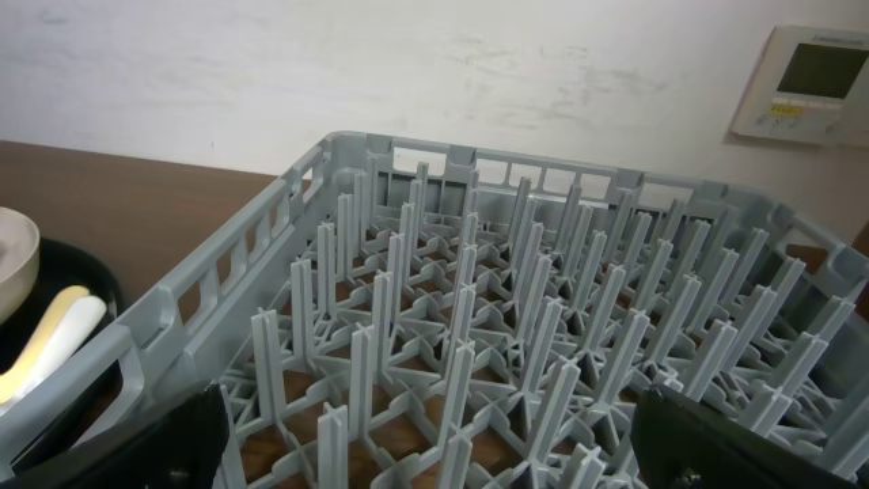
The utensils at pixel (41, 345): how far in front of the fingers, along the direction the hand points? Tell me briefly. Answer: 0.168 m.
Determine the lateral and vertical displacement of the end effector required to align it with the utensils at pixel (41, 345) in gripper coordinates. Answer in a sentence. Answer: It's 0.267 m to the left and 0.116 m down in the gripper's frame.
